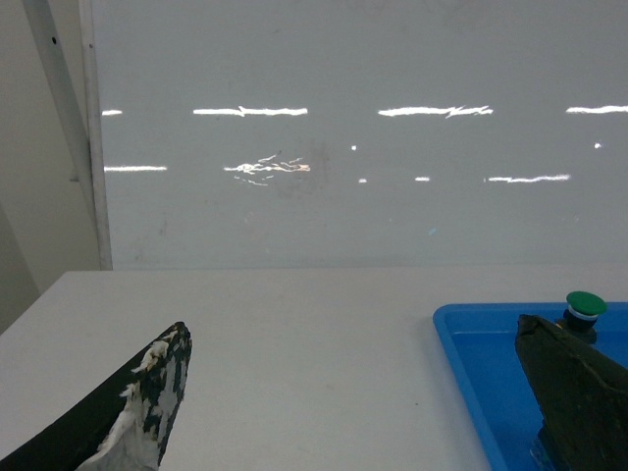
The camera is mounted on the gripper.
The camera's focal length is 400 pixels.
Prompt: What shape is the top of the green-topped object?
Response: Round, like a disc

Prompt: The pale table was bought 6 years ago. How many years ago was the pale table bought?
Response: The pale table was bought 6 years ago.

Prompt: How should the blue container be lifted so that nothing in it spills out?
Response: Hold it by its rim and keep it level as you lift.

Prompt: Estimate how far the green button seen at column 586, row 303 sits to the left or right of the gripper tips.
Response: 27.5 cm to the right

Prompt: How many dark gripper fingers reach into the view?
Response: Two

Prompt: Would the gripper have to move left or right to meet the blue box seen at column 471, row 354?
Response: right

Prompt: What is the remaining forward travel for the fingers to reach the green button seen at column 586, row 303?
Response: 25.5 cm

